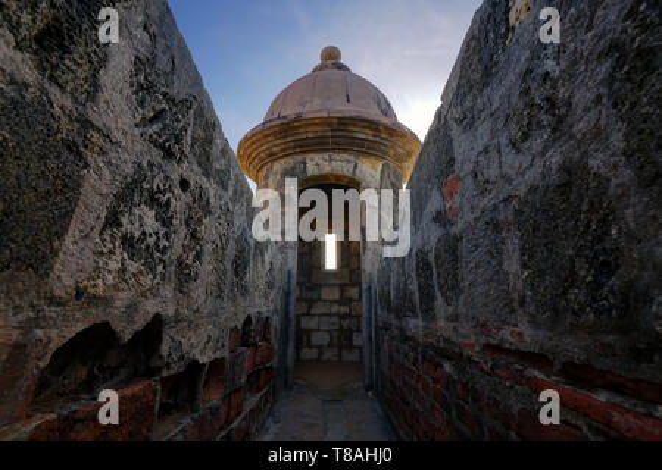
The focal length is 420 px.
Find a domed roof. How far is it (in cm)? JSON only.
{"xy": [330, 93], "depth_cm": 441.7}
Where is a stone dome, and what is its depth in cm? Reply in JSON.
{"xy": [328, 125], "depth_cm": 401.0}
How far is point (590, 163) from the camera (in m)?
1.214
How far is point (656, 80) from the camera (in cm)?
112.6
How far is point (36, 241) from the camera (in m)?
1.191
